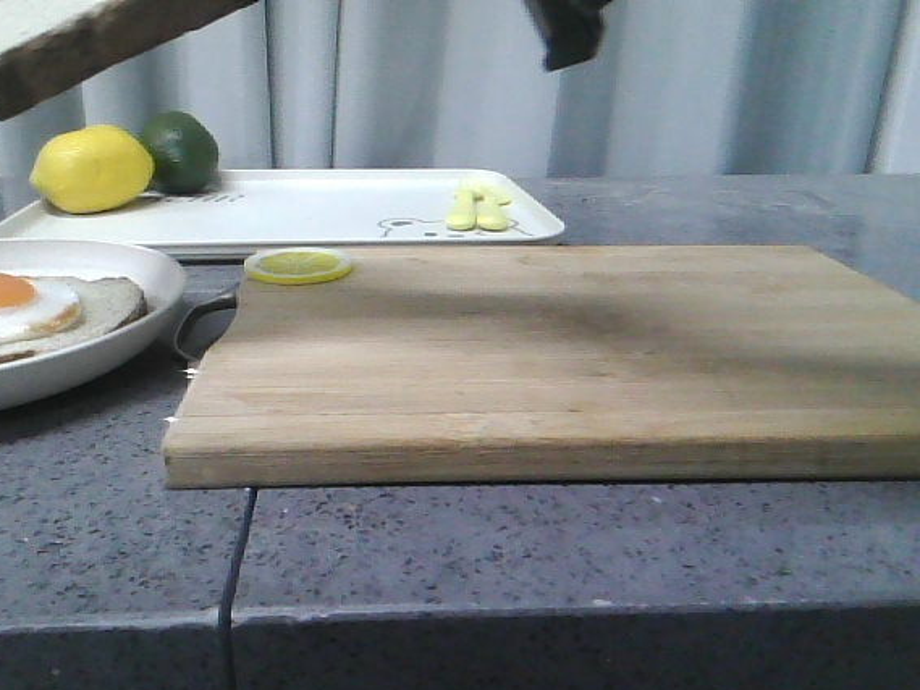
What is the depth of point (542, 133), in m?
0.798
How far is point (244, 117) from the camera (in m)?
0.760
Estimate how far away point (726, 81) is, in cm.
78.3
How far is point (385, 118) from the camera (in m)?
0.803
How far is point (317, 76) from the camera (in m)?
0.752
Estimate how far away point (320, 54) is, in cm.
74.7
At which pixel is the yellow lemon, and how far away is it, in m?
(89, 170), 0.586 m
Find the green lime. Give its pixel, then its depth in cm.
(185, 149), 65.0 cm
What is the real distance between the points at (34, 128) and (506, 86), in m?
0.474
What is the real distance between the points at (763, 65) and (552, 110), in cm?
26.3
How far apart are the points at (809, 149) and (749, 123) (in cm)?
7.8
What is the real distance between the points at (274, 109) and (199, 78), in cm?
7.4
